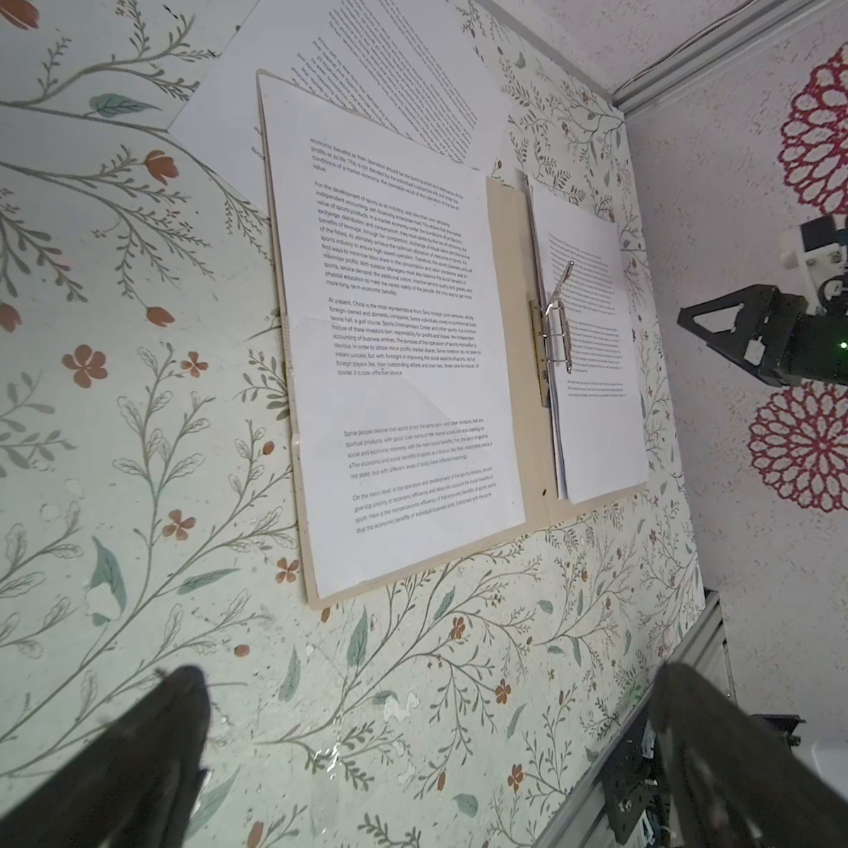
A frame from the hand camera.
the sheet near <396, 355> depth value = 338 mm.
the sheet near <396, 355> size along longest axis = 302 mm.
